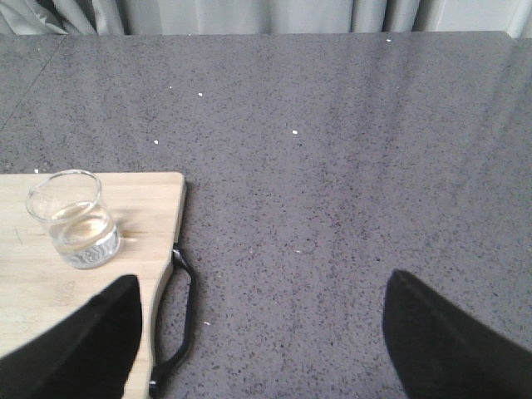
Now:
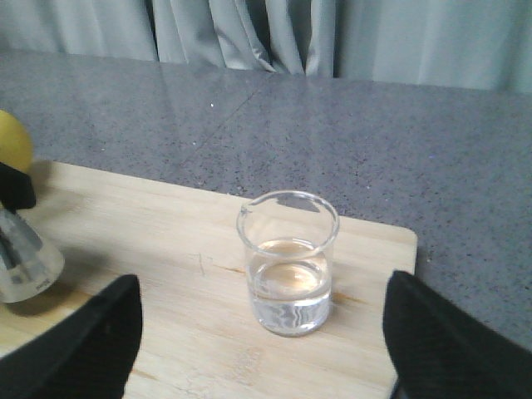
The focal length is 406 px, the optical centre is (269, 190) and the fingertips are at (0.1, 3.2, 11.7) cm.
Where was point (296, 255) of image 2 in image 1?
[79, 214]
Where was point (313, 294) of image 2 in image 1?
[102, 235]
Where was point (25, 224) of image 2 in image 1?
out of view
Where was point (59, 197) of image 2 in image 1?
out of view
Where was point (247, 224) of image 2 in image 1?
[35, 204]
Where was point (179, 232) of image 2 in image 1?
out of view
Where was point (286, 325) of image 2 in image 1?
[90, 261]
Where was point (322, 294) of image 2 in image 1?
[107, 234]
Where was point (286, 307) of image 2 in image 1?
[88, 250]
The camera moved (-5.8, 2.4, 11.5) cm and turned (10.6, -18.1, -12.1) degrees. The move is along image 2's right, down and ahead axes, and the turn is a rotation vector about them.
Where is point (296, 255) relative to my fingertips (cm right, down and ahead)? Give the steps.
Same point in image 1: (79, 214)
Lens distortion: small
Corrected for the turn = (79, 214) rotated by (-10.6, 18.1, 12.1) degrees = (208, 260)
Parallax in x = 208 - 296 = -88 px
Pixels from centre = 208 - 269 = -61 px
Depth = (focal length · move right - pixels from centre · move ahead) / parallax = (406 · (-5.8) - (-61) · 11.5) / (-88) = (-2354.8 - (-701.5)) / (-88) = -1653.3 / (-88) = 18.8 cm
Right of the camera = (x - centre x) · depth / focal length = (296 - 269) · 18.8 / 406 = 1.3 cm
Down from the camera = (y - centre y) · depth / focal length = (255 - 190) · 18.8 / 406 = 3.0 cm
Offset = (right, down, depth) - fingertips = (1.3, 3.0, 18.8) - (0.1, 3.2, 11.7) = (1.2, -0.2, 7.1) cm
Would closing now pinch that exact spot? no
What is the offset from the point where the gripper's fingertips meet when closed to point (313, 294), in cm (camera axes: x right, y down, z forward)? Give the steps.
Same point in image 1: (102, 235)
Lens distortion: small
Corrected for the turn = (102, 235) rotated by (-10.6, 18.1, 12.1) degrees = (222, 285)
Parallax in x = 222 - 313 = -91 px
Pixels from centre = 222 - 269 = -47 px
Depth = (focal length · move right - pixels from centre · move ahead) / parallax = (406 · (-5.8) - (-47) · 11.5) / (-91) = (-2354.8 - (-540.5)) / (-91) = -1814.3 / (-91) = 19.9 cm
Right of the camera = (x - centre x) · depth / focal length = (313 - 269) · 19.9 / 406 = 2.2 cm
Down from the camera = (y - centre y) · depth / focal length = (294 - 190) · 19.9 / 406 = 5.1 cm
Offset = (right, down, depth) - fingertips = (2.2, 5.1, 19.9) - (0.1, 3.2, 11.7) = (2.1, 1.9, 8.2) cm
Would closing now pinch that exact spot? no
